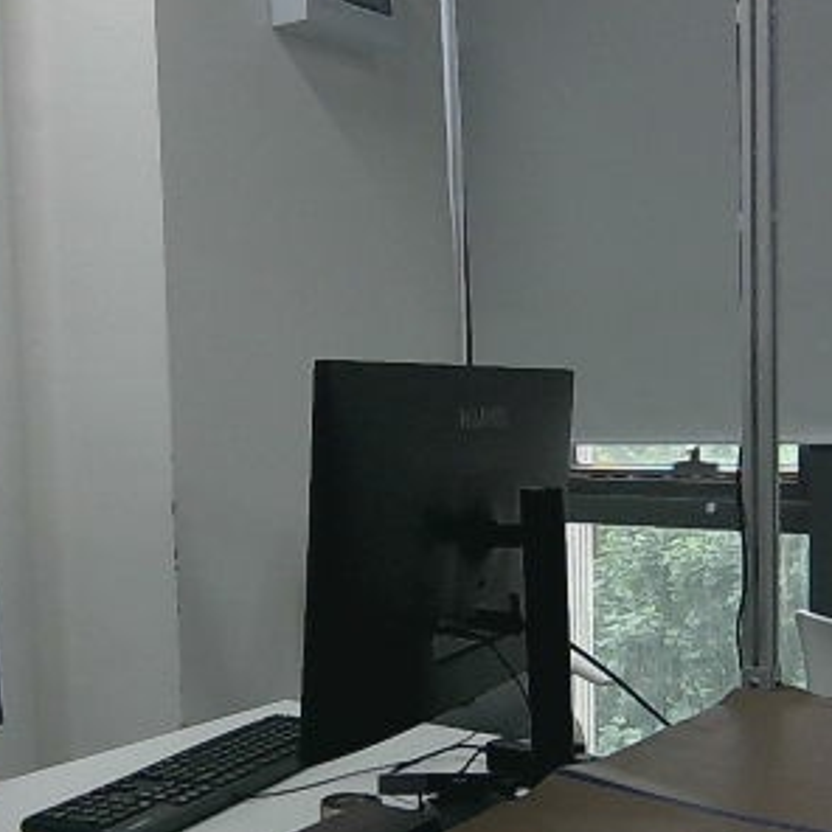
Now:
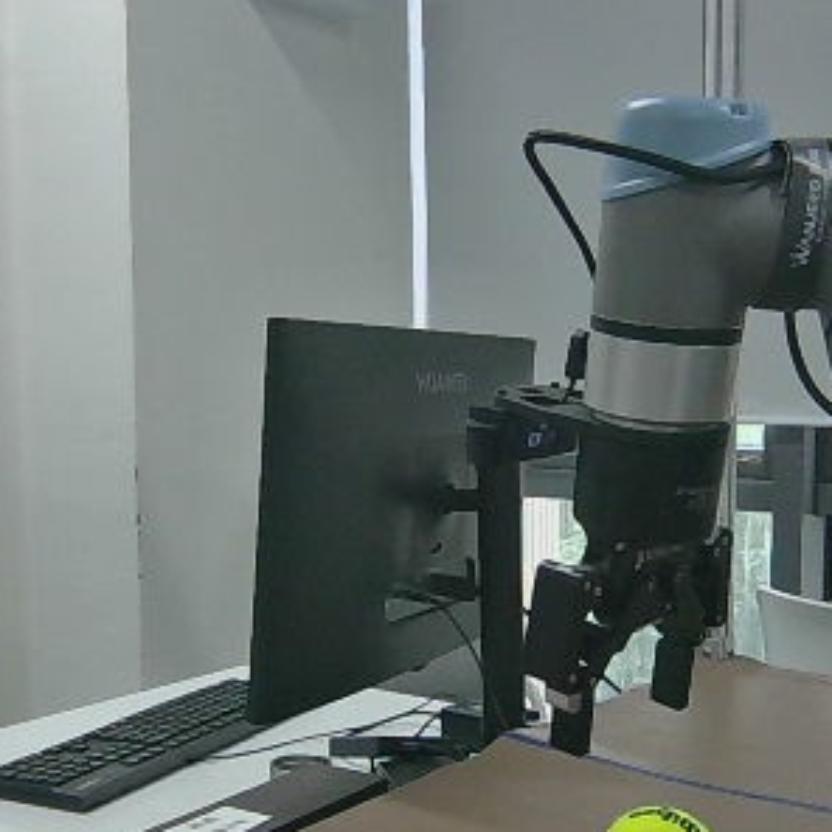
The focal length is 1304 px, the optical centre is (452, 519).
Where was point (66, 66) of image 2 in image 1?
[98, 108]
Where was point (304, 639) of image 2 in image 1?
[354, 678]
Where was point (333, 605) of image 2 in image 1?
[381, 643]
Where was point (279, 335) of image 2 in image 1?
[326, 378]
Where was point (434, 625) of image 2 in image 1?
[481, 660]
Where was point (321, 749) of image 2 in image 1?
[369, 786]
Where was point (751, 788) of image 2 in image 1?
[809, 823]
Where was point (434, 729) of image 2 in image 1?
[480, 764]
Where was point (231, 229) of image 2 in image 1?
[263, 264]
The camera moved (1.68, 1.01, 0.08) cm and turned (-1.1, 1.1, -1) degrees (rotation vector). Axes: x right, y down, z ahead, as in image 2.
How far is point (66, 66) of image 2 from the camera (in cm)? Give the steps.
Same point in image 1: (98, 108)
Lens distortion: small
With the camera's turn undone = (98, 108) rotated by (1.1, -1.1, 1) degrees = (76, 72)
Disparity in x = 76 - 66 = 10 px
Pixels from centre = 76 - 452 = -376 px
Depth = (focal length * move right - pixels from centre * move ahead) / disparity = (1304 * 1.68 - (-376) * 0.08) / 10 = (2190.72 - (-30.08)) / 10 = 2220.8 / 10 = 222.1 cm
